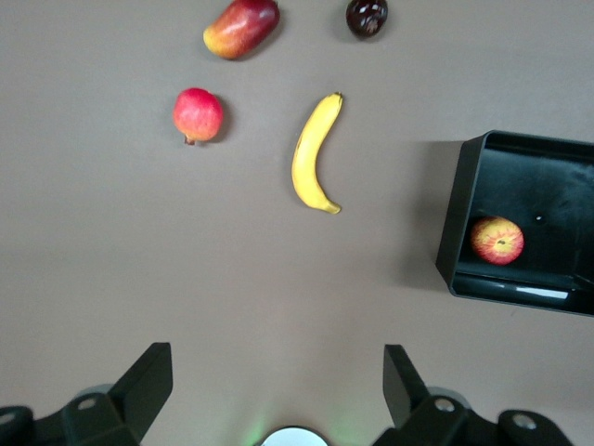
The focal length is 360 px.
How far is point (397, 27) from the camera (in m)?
0.556
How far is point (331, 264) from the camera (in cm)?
64.0
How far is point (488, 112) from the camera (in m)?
0.573
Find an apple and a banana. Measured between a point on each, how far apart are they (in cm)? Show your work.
Apple: pixel (497, 241), depth ≈ 54.4 cm
Banana: pixel (314, 155), depth ≈ 57.2 cm
Offset in the image plane ≈ 30.8 cm
Depth offset = 57.2 − 54.4 = 2.8 cm
Total distance = √(offset in the image plane² + depth offset²) = √(30.8² + 2.8²) = 30.9 cm
